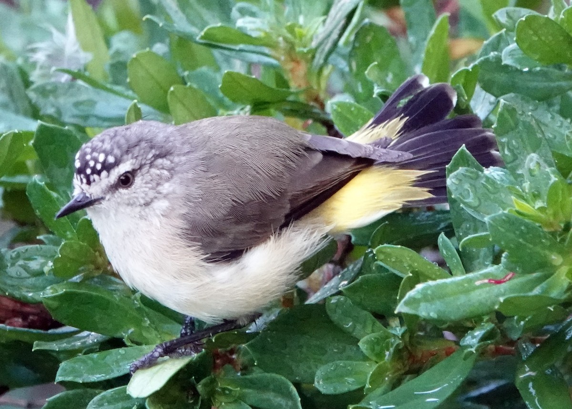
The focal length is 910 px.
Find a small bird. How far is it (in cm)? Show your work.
Position in the image: (258, 195)
Edges: (56, 216), (492, 137)
Span in pixels = sqrt((492 - 56)^2 + (216 - 137)^2) = 443 px
Physical span ≈ 9.8 cm
Depth = focal length * physical span / span in pixels = 910 * 9.8 / 443 = 20.1 cm
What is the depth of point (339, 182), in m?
0.205
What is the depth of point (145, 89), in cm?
20.9
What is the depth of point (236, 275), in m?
0.194
